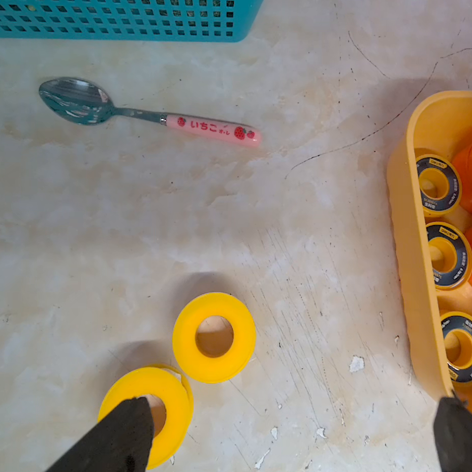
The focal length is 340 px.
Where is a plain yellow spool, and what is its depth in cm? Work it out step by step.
Position in the image: (211, 369)
Opposite edges: (172, 338), (255, 338)
Size in pixels = 255 - 172 = 83 px
True size ≈ 5.7 cm
Distance = focal length · true size / size in pixels = 340 · 5.7 / 83 = 23.3 cm
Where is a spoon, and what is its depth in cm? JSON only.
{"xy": [75, 98], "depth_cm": 27.0}
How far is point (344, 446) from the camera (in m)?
0.255
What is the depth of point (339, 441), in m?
0.255
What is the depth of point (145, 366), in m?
0.247
